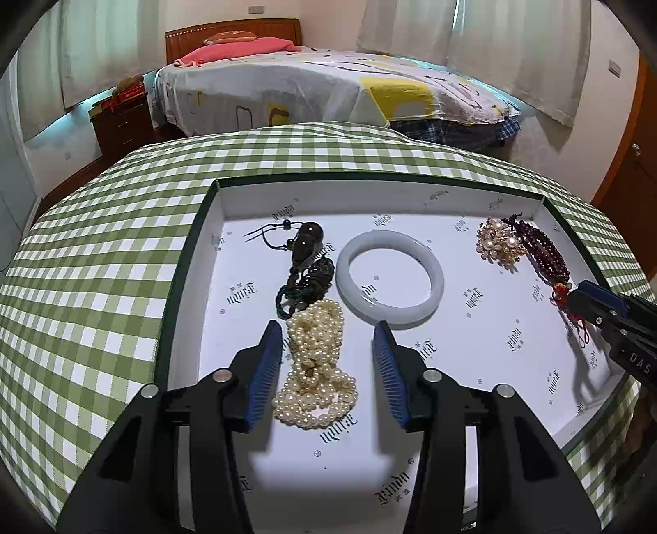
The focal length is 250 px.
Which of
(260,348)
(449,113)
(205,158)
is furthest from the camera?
(449,113)

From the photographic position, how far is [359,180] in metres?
0.178

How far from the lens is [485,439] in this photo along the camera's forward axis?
2.08 inches

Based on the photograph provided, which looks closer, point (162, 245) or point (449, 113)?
point (162, 245)

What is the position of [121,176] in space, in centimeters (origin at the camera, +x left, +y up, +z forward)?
(28.1, 12.1, 24.2)

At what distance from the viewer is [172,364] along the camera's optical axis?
88 millimetres

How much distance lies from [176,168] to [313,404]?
283mm

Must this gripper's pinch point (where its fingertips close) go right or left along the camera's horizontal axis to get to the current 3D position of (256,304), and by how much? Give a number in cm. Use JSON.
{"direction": "left", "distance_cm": 4.1}

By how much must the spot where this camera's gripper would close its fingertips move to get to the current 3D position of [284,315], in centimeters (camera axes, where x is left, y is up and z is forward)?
(2.3, 0.8, 0.3)

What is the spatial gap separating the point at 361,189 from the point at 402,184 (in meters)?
0.033

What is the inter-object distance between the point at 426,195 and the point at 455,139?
63.5cm

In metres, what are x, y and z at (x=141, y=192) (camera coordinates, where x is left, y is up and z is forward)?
(0.208, 0.081, 0.215)

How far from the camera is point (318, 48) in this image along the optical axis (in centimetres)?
175.8

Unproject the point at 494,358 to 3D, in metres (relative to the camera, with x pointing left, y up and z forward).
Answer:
(-0.101, -0.057, 0.123)

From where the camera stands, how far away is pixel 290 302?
0.455 ft

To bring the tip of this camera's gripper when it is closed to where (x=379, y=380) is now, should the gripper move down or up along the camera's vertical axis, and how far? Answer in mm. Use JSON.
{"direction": "down", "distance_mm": 23}

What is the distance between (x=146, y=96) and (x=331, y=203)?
193.9 cm

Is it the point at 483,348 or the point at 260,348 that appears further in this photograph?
the point at 483,348

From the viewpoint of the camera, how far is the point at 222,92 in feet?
2.027

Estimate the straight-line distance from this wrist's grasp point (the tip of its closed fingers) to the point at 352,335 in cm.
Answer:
1.3

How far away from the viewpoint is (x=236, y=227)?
178 mm

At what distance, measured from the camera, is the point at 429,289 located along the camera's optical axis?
15.4 centimetres

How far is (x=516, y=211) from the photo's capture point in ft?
0.687

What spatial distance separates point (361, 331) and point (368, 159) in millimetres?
200

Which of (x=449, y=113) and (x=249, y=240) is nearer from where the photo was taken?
(x=249, y=240)

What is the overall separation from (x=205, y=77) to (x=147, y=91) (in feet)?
4.013

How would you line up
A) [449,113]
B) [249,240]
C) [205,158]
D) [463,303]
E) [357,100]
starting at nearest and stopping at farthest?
[463,303] → [249,240] → [205,158] → [357,100] → [449,113]
